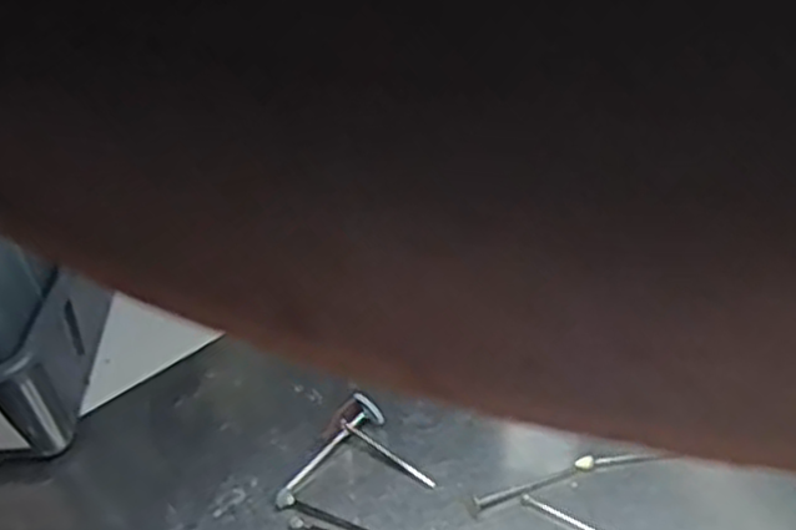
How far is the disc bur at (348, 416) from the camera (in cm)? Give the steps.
Opposite edges: (367, 396), (282, 508)
Actual span: about 5.4 cm
Span in the image = sqrt((367 - 282)^2 + (508 - 396)^2) = 141 px
Focal length: about 940 px
Depth = focal length * actual span / span in the image = 940 * 5.4 / 141 = 36.0 cm
